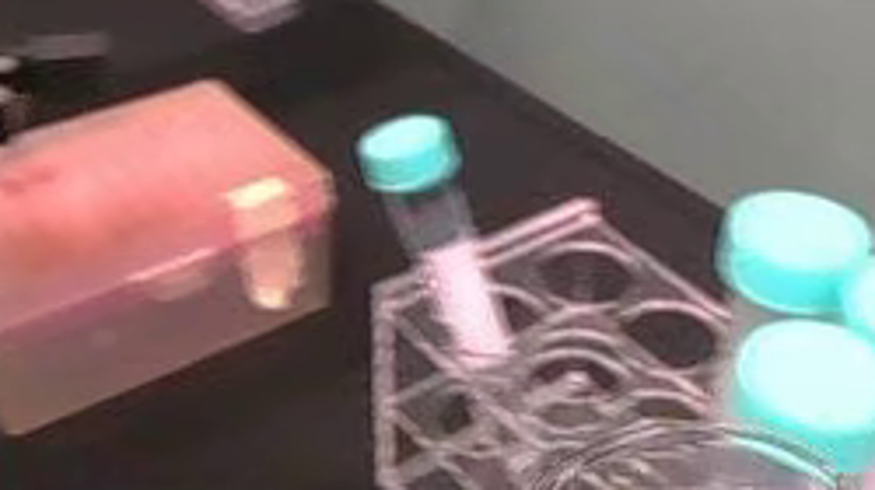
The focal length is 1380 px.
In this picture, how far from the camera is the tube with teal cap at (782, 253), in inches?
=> 12.7 inches.
